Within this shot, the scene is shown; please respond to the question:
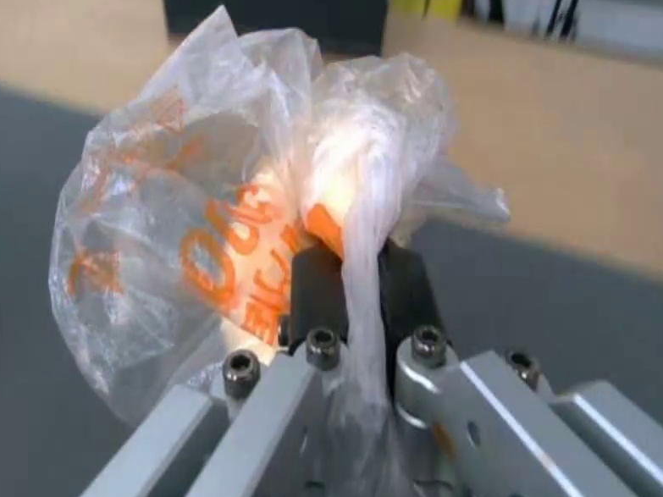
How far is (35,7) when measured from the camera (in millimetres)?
406

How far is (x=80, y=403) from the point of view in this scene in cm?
17.5

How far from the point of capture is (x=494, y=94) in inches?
14.84

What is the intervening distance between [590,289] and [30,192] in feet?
1.12

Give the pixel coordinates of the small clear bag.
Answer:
[194,224]

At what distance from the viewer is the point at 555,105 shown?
0.38 m

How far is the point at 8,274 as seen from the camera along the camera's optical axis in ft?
0.69

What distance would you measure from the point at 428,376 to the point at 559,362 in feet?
0.52

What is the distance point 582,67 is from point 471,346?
0.34 m

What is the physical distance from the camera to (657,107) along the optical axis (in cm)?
39.7

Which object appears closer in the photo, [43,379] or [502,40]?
[43,379]

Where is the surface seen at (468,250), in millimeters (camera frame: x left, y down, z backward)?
(-83, 1, -256)

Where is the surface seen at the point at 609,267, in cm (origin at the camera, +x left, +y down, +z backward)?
(-17.1, 0.9, -26.0)

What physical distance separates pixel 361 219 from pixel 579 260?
20.3 cm

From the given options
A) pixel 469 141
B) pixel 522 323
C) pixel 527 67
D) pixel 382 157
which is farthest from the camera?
pixel 527 67

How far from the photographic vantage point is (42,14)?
0.40m

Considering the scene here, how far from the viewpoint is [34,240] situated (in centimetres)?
22.5

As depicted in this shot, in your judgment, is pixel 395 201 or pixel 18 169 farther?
pixel 18 169
